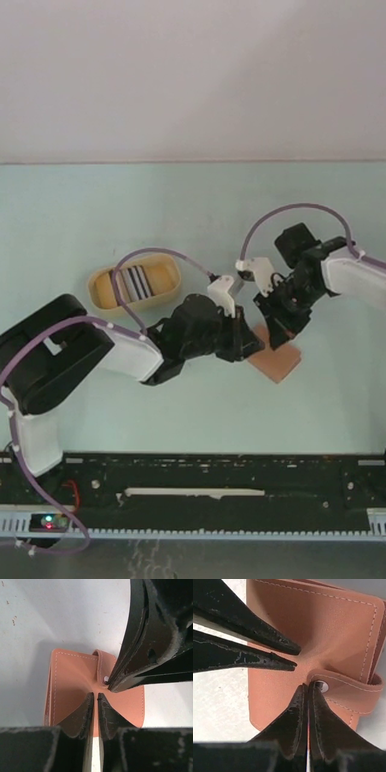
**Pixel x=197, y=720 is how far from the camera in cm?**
26.1

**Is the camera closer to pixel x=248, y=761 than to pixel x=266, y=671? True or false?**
true

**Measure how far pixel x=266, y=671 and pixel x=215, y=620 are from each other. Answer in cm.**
7.0

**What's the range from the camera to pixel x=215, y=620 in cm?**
9.8

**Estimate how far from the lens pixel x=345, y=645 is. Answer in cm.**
13.3

